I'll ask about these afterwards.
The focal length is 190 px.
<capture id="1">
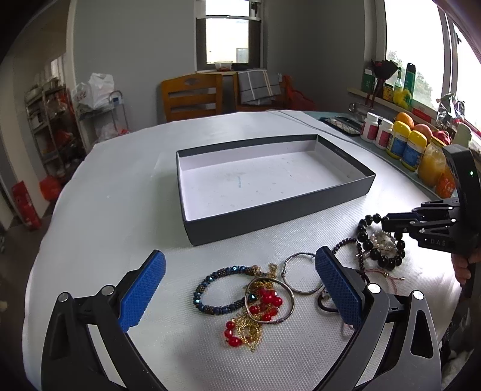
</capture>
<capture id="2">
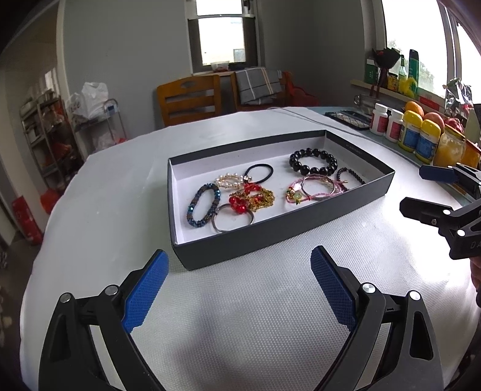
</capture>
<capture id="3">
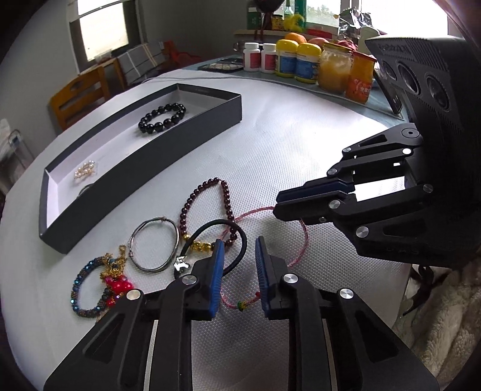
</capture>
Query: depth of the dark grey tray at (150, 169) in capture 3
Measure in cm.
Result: 18.0 centimetres
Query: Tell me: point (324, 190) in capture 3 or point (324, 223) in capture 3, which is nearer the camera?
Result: point (324, 190) in capture 3
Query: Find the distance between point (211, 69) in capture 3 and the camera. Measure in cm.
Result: 47.6 centimetres
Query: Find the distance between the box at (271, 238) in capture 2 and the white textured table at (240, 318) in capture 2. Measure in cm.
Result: 7.9 centimetres
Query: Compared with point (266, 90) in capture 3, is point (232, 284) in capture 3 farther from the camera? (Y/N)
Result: N
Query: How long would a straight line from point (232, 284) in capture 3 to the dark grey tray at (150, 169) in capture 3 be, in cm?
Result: 14.2 centimetres
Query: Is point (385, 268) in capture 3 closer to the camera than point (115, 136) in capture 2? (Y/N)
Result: Y
